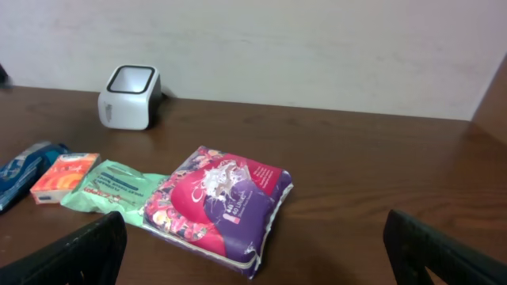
**If I add a logo on one half, which half makes it overlap the blue packet seen at x=24, y=170, right or left?**
left

**Reading the image from right to left, which do you come to first, the orange pack seen at x=60, y=179 or the purple pouch?**
the purple pouch

**If the arm must approach the mint-green pack seen at x=115, y=189 from the side without crossing over the purple pouch in the image, should it come from the left or right?**
left

**From the camera's view, to sweep the orange pack seen at x=60, y=179 away from the gripper, do you sweep to the left?**
yes

**Would a small leftward step of the gripper, as seen by the wrist camera, shrink its side-to-side gap to the blue packet seen at x=24, y=170?**
yes

**Suppose the mint-green pack seen at x=115, y=189 gets bumped rightward in the photo. Does that move it toward the centre?**
yes

